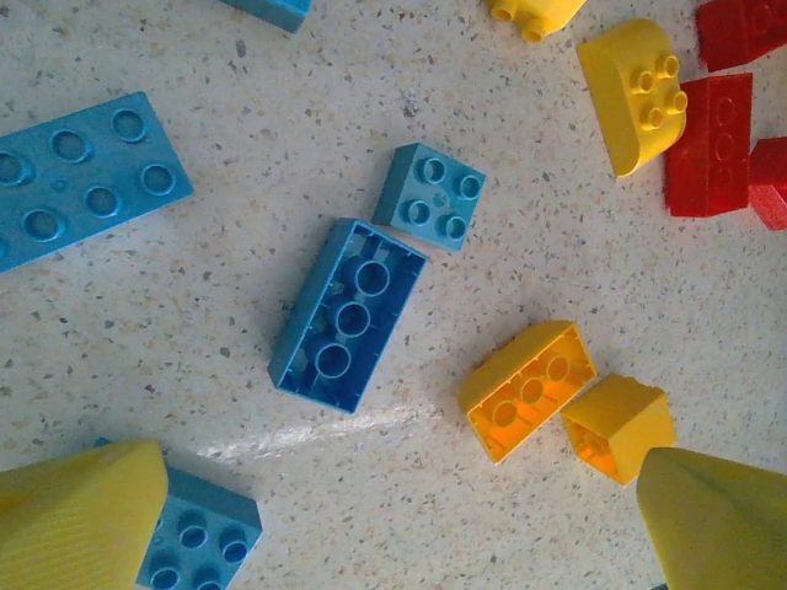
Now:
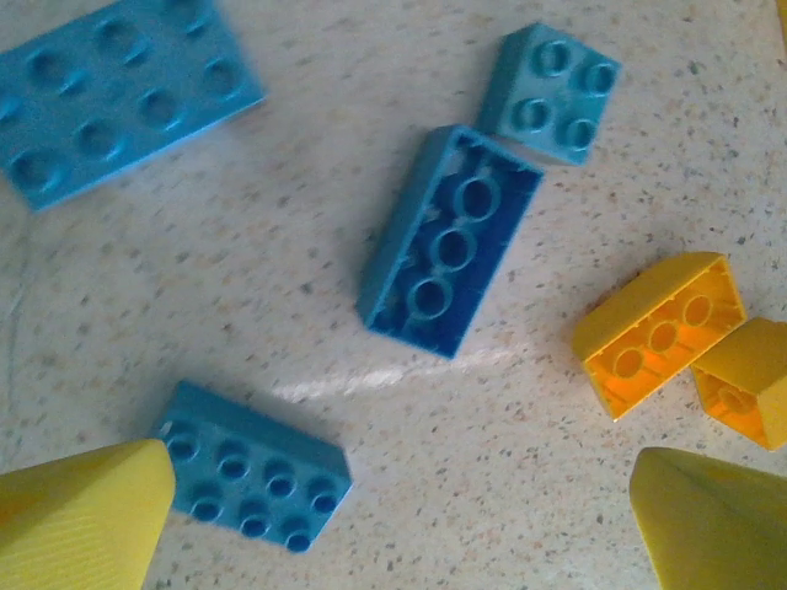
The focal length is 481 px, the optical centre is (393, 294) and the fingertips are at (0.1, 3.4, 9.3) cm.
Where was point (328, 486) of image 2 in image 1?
[239, 535]
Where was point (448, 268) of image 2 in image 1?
[350, 334]
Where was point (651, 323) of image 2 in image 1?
[522, 380]
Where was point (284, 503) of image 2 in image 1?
[195, 554]
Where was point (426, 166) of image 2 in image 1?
[331, 249]
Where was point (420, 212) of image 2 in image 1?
[326, 287]
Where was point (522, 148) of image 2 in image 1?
[410, 237]
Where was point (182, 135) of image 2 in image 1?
[120, 221]
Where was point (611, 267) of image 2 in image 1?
[491, 332]
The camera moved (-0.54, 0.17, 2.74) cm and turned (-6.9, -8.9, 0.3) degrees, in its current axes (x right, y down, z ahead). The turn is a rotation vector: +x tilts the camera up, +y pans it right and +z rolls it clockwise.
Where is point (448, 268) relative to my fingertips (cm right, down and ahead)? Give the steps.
In image 1: (350, 334)
Lens distortion: small
With the camera's turn undone = (350, 334) rotated by (6.9, 8.9, -0.3) degrees = (425, 276)
Parallax in x = 425 - 448 = -23 px
Pixels from centre = 425 - 393 = 32 px
Depth = (focal length * move right - pixels from centre * move ahead) / parallax = (481 * (-0.54) - 32 * 2.74) / (-23) = (-259.74 - 87.68) / (-23) = -347.42 / (-23) = 15.1 cm
Right of the camera = (x - centre x) * depth / focal length = (448 - 393) * 15.1 / 481 = 1.7 cm
Down from the camera = (y - centre y) * depth / focal length = (268 - 294) * 15.1 / 481 = -0.8 cm
From the fingertips = (right, down, depth) - fingertips = (1.7, -0.8, 15.1) - (0.1, 3.4, 9.3) = (1.6, -4.2, 5.8) cm
Is that point where the fingertips would close? no
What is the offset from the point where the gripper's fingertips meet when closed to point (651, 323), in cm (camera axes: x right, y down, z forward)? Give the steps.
In image 1: (522, 380)
Lens distortion: small
With the camera's turn undone = (522, 380) rotated by (6.9, 8.9, -0.3) degrees = (604, 323)
Parallax in x = 604 - 651 = -47 px
Pixels from centre = 604 - 393 = 211 px
Depth = (focal length * move right - pixels from centre * move ahead) / parallax = (481 * (-0.54) - 211 * 2.74) / (-47) = (-259.74 - 578.14) / (-47) = -837.88 / (-47) = 17.8 cm
Right of the camera = (x - centre x) * depth / focal length = (651 - 393) * 17.8 / 481 = 9.5 cm
Down from the camera = (y - centre y) * depth / focal length = (323 - 294) * 17.8 / 481 = 1.1 cm
From the fingertips = (right, down, depth) - fingertips = (9.5, 1.1, 17.8) - (0.1, 3.4, 9.3) = (9.4, -2.3, 8.5) cm
Is that point where the fingertips would close? no
